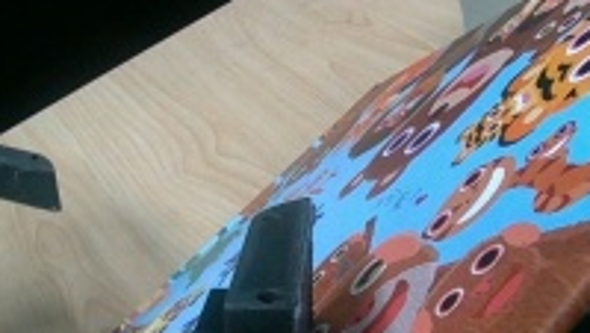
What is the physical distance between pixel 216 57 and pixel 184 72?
2.9cm

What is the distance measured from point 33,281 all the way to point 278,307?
1.166ft

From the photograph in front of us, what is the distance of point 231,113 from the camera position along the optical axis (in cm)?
46.6

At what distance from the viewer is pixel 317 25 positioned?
528mm

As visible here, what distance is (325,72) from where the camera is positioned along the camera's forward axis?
469mm

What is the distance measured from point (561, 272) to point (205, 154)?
0.377m

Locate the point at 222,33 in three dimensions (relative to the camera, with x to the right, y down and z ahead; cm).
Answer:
(-6.1, -11.3, 56.7)

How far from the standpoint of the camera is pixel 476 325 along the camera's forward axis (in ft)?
0.241

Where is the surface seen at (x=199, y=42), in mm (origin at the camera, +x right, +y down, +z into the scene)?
(-82, -106, 571)

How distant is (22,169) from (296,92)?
23.2 cm

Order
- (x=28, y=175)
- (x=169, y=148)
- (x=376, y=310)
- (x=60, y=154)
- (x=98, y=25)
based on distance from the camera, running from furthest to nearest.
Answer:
(x=98, y=25) → (x=60, y=154) → (x=169, y=148) → (x=28, y=175) → (x=376, y=310)

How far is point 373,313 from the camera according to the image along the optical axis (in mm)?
98

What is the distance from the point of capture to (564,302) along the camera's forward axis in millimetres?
65

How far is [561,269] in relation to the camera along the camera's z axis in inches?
2.73

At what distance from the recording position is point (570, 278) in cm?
6.7

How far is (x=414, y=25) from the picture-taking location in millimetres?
482

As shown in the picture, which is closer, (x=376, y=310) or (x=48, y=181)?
(x=376, y=310)

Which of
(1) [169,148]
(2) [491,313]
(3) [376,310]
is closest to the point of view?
(2) [491,313]

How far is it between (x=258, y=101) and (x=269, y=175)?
8.8cm

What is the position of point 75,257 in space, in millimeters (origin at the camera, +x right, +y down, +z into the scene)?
(-133, 56, 393)

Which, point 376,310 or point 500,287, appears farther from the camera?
point 376,310

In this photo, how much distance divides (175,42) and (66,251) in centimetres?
24.8

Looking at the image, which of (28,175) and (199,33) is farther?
(199,33)
